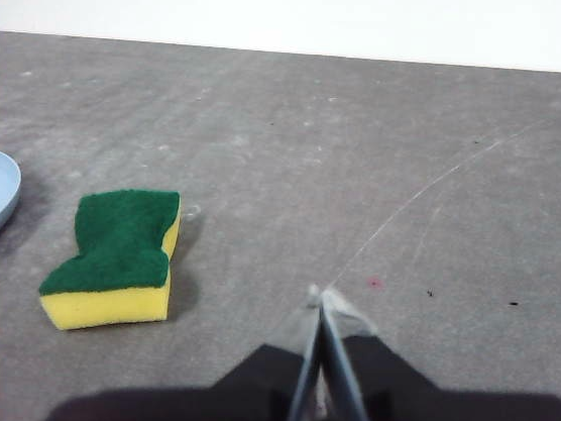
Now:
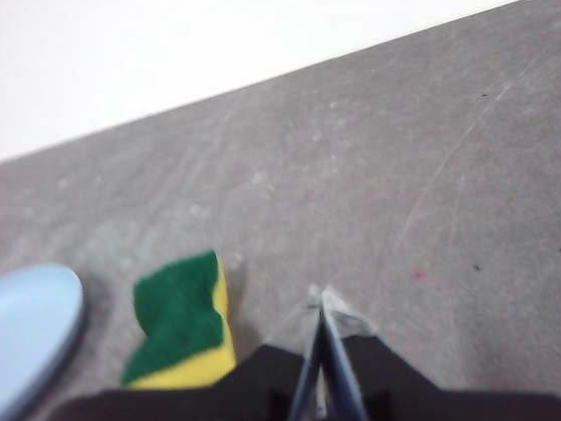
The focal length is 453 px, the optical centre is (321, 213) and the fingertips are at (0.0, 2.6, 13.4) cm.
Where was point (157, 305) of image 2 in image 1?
[102, 226]
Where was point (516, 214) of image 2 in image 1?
[478, 258]
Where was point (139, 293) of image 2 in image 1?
[85, 208]
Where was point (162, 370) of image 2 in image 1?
[91, 291]
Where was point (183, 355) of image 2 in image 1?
[118, 284]
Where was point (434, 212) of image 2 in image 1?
[403, 231]
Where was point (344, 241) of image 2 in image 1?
[310, 229]
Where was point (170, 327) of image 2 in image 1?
[110, 252]
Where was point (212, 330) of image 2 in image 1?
[156, 269]
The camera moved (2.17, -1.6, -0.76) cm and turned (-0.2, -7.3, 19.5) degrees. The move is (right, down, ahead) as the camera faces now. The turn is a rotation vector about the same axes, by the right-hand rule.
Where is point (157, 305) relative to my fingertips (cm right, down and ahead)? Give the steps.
Same point in image 1: (102, 226)
Lens distortion: small
With the camera's turn undone = (102, 226) rotated by (0.2, 7.3, -19.5) degrees = (184, 283)
Shift in x = 184 - 157 = 27 px
Pixels from centre = 184 - 321 = -137 px
Depth = (focal length × move right - pixels from centre × move ahead) / shift = (453 × 2.17 - (-137) × (-0.76)) / 27 = (983.01 - 104.12) / 27 = 878.89 / 27 = 32.6 cm
Right of the camera ≈ -11.7 cm
Down from the camera ≈ 6.5 cm
Offset = (right, down, depth) - fingertips = (-11.7, 6.5, 32.6) - (0.0, 2.6, 13.4) = (-11.7, 3.9, 19.2) cm
Between the fingers? no
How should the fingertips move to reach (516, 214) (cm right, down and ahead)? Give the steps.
Same point in image 1: (478, 258)
Lens distortion: small
With the camera's turn undone = (478, 258) rotated by (0.2, 7.3, -19.5) degrees = (551, 191)
Shift in x = 551 - 516 = 35 px
Pixels from centre = 551 - 321 = 230 px
Depth = (focal length × move right - pixels from centre × move ahead) / shift = (453 × 2.17 - 230 × (-0.76)) / 35 = (983.01 - (-174.8)) / 35 = 1157.81 / 35 = 33.1 cm
Right of the camera ≈ 14.1 cm
Down from the camera ≈ 0.0 cm
Offset = (right, down, depth) - fingertips = (14.1, 0.0, 33.1) - (0.0, 2.6, 13.4) = (14.1, -2.6, 19.7) cm
Between the fingers? no
